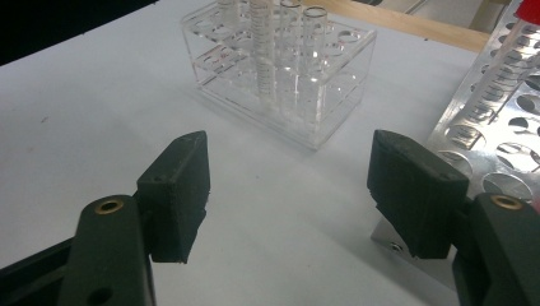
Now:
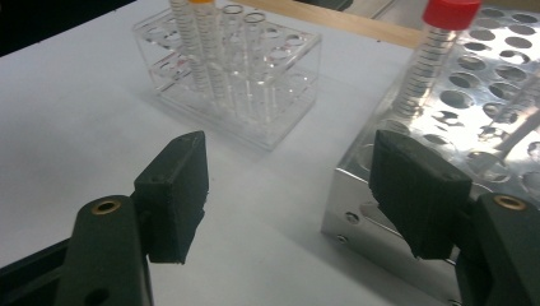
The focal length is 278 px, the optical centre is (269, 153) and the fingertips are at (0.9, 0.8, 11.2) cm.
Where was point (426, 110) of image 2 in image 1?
[502, 115]
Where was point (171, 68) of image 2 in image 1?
[214, 61]
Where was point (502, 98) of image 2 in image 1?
out of view
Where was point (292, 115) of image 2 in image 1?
[338, 115]
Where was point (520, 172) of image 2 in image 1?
out of view
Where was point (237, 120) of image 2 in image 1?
[281, 117]
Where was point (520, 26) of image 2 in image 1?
out of view
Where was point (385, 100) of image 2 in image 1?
[452, 103]
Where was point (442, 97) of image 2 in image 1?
[518, 102]
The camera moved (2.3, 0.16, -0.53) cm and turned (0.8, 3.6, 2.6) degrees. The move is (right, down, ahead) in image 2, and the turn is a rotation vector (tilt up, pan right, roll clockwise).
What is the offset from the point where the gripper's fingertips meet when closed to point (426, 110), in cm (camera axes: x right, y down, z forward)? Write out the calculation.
Same point in image 1: (502, 115)
Lens distortion: small
With the camera's turn undone = (502, 115) rotated by (-0.8, -3.6, -2.6) degrees = (472, 111)
Disparity in x = 472 − 426 = 46 px
Pixels from centre = 472 − 269 = 203 px
Depth = (focal length × move right − pixels from centre × move ahead) ÷ disparity = (278 × 2.3 − 203 × (-0.53)) ÷ 46 = (639.4 − (-107.59)) ÷ 46 = 746.99 ÷ 46 = 16.2 cm
Right of the camera = (x − centre x) × depth ÷ focal length = (426 − 269) × 16.2 ÷ 278 = 9.1 cm
Down from the camera = (y − centre y) × depth ÷ focal length = (110 − 153) × 16.2 ÷ 278 = -2.5 cm
Offset = (right, down, depth) − fingertips = (9.1, -2.5, 16.2) − (0.9, 0.8, 11.2) = (8.2, -3.3, 5.0) cm
Between the fingers? no
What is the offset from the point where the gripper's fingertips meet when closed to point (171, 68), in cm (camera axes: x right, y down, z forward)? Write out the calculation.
Same point in image 1: (214, 61)
Lens distortion: small
With the camera's turn undone = (214, 61) rotated by (-0.8, -3.6, -2.6) degrees = (192, 67)
Disparity in x = 192 − 171 = 21 px
Pixels from centre = 192 − 269 = -77 px
Depth = (focal length × move right − pixels from centre × move ahead) ÷ disparity = (278 × 2.3 − (-77) × (-0.53)) ÷ 21 = (639.4 − 40.81) ÷ 21 = 598.59 ÷ 21 = 28.5 cm
Right of the camera ≈ -10.1 cm
Down from the camera ≈ -8.9 cm
Offset = (right, down, depth) − fingertips = (-10.1, -8.9, 28.5) − (0.9, 0.8, 11.2) = (-11.0, -9.7, 17.3) cm
Between the fingers? no
